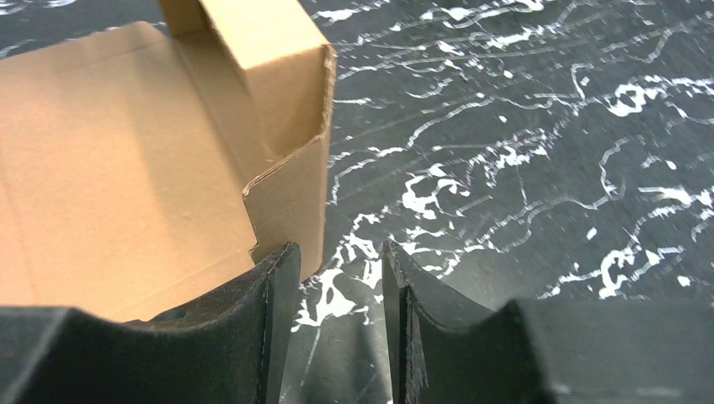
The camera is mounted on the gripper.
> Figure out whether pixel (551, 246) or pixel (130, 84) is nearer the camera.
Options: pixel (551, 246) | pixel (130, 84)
pixel (551, 246)
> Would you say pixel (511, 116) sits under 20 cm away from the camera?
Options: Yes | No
No
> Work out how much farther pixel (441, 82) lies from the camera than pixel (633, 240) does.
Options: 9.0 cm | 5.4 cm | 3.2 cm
5.4 cm
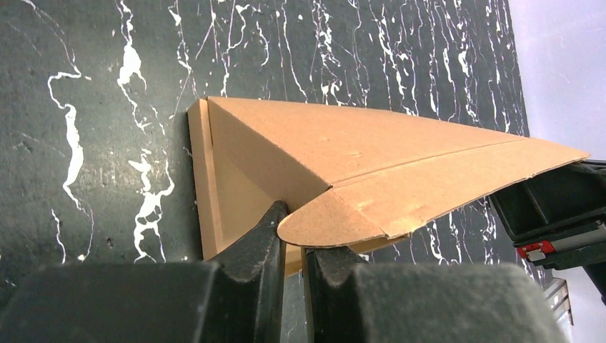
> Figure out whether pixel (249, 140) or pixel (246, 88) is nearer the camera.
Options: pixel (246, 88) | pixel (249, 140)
pixel (249, 140)
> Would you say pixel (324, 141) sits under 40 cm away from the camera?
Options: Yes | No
Yes
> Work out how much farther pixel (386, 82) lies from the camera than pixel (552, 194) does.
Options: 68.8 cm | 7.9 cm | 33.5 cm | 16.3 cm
16.3 cm
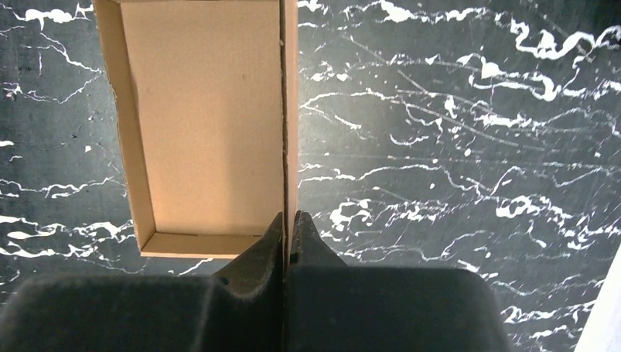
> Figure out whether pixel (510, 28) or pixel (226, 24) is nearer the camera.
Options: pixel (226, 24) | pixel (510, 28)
pixel (226, 24)
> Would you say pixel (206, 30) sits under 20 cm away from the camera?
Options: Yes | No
No
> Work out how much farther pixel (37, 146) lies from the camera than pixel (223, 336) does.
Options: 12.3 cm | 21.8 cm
21.8 cm
